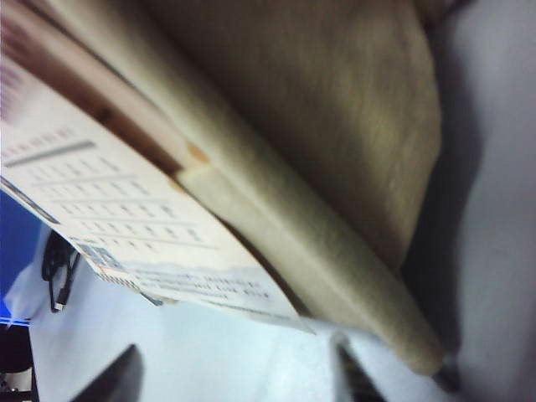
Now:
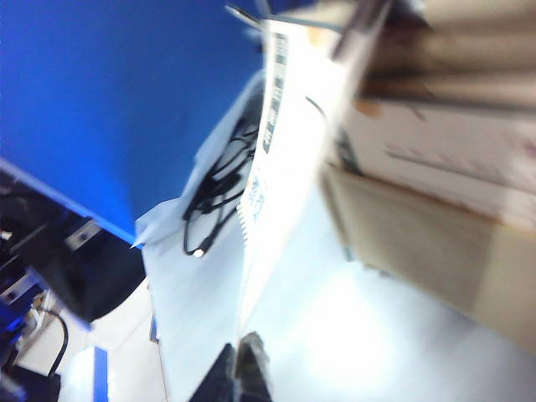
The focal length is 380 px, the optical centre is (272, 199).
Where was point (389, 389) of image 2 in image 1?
[171, 353]
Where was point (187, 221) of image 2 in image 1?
[49, 281]
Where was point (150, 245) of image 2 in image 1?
[32, 321]
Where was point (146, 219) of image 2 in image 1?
[13, 295]
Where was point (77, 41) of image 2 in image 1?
out of view
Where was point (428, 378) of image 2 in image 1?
[192, 327]
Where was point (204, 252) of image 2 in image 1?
[64, 305]
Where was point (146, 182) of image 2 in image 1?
[2, 258]
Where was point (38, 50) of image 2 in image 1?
out of view
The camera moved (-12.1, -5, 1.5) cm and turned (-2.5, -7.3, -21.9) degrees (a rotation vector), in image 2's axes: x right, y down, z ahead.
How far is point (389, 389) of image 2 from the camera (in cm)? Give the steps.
In image 1: (171, 353)
Lens distortion: small
Without the rotation = (171, 353) rotated by (2.5, 7.3, 21.9) degrees = (177, 292)
Parallax in x = 177 - 389 = -212 px
Pixels from centre = 177 - 272 = -95 px
Depth = (focal length * move right - pixels from centre * move ahead) / parallax = (380 * (-12.1) - (-95) * 1.5) / (-212) = (-4598 - (-142.5)) / (-212) = -4455.5 / (-212) = 21.0 cm
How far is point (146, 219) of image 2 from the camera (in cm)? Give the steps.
In image 1: (13, 295)
Lens distortion: small
Without the rotation = (13, 295) rotated by (2.5, 7.3, 21.9) degrees = (66, 185)
Parallax in x = 66 - 146 = -80 px
Pixels from centre = 66 - 272 = -206 px
Depth = (focal length * move right - pixels from centre * move ahead) / parallax = (380 * (-12.1) - (-206) * 1.5) / (-80) = (-4598 - (-309)) / (-80) = -4289 / (-80) = 53.6 cm
